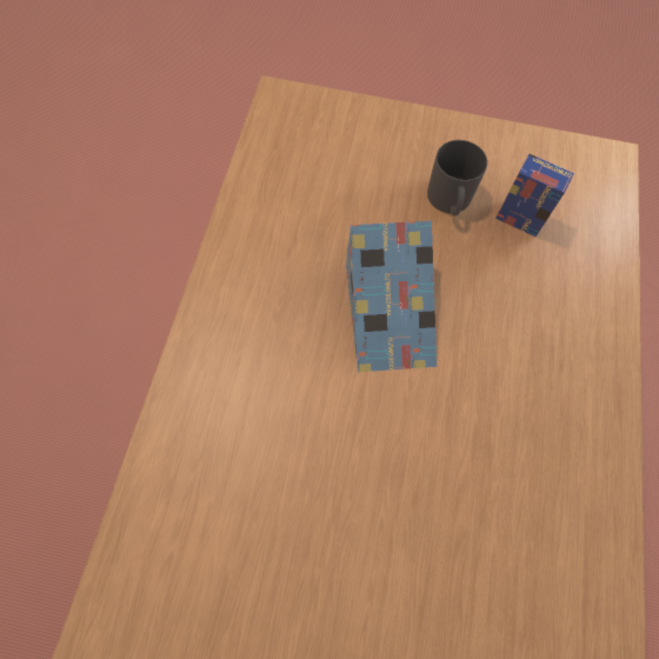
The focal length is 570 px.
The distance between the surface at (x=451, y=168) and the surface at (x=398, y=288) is 11.2 inches.
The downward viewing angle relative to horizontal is 66°.
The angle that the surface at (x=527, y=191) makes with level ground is 90°.
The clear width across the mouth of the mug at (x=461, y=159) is 3.2 inches.
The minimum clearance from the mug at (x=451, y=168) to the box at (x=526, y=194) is 1.9 inches.
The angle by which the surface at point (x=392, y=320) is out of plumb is 60°.
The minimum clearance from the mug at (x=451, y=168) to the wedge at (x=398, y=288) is 3.4 inches.
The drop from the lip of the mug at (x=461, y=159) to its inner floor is 3.3 inches.
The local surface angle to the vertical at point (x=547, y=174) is 90°.
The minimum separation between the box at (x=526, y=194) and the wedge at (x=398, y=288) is 6.4 inches.
